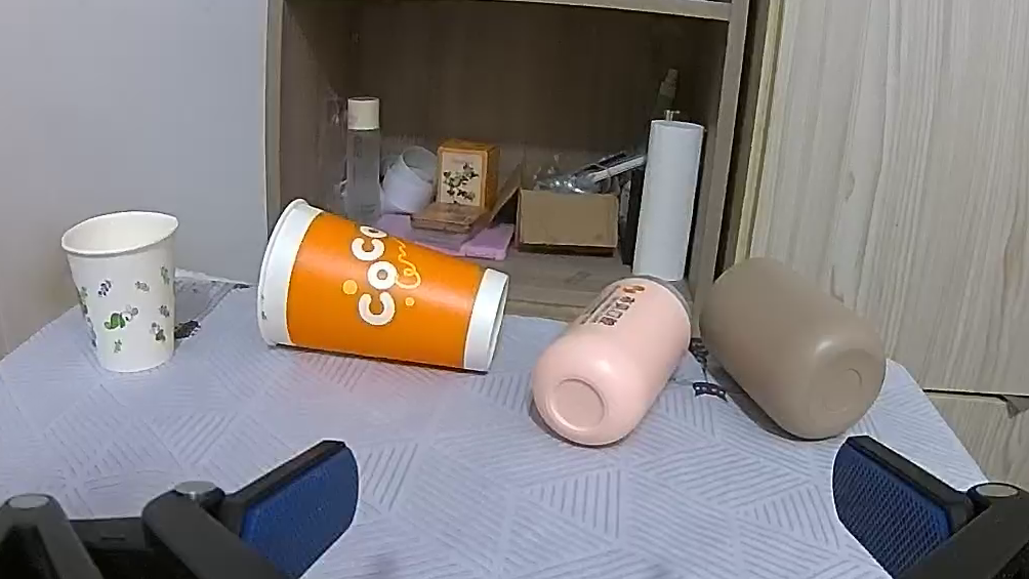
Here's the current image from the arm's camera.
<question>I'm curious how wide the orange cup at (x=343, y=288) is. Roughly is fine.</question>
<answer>around 7 cm</answer>
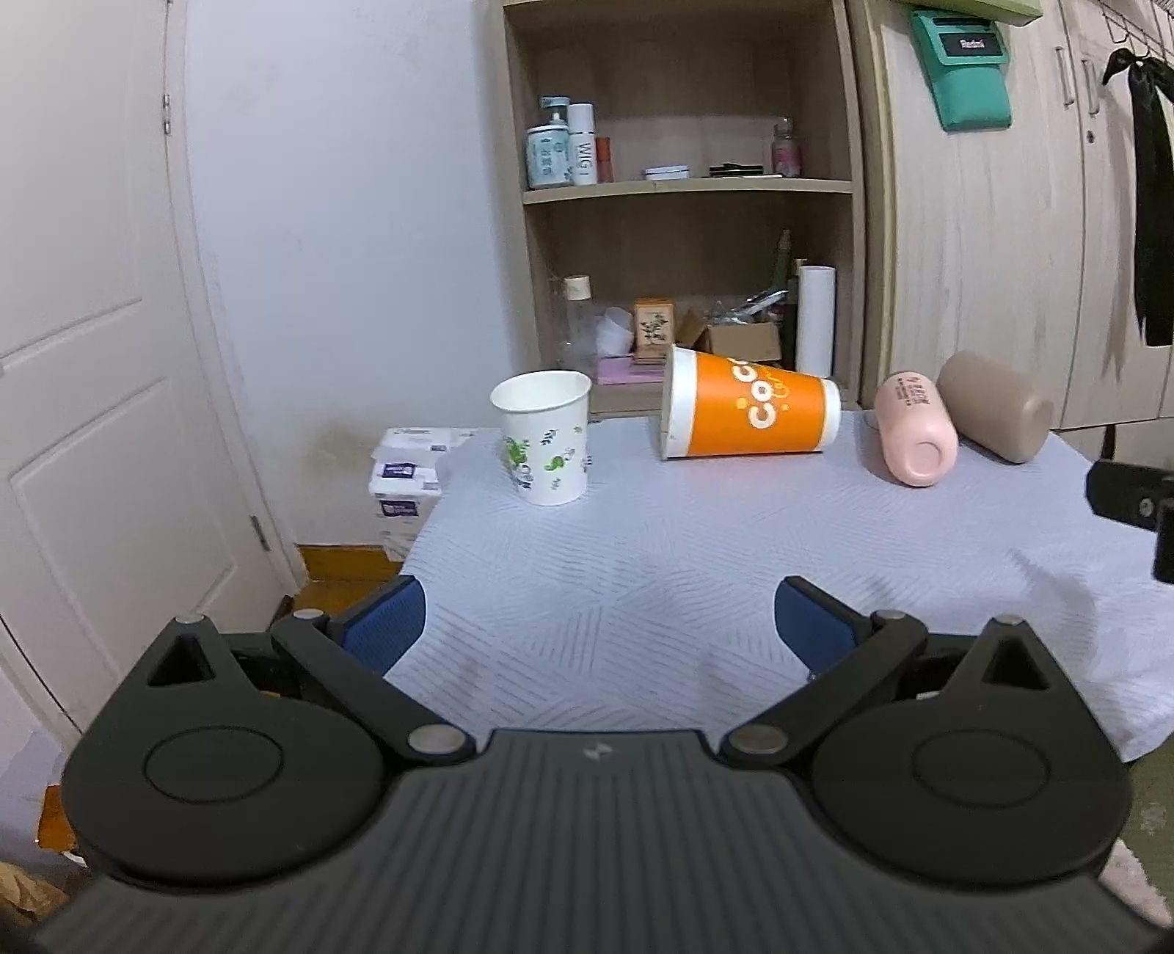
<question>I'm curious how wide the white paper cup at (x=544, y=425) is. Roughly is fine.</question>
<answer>around 5 cm</answer>
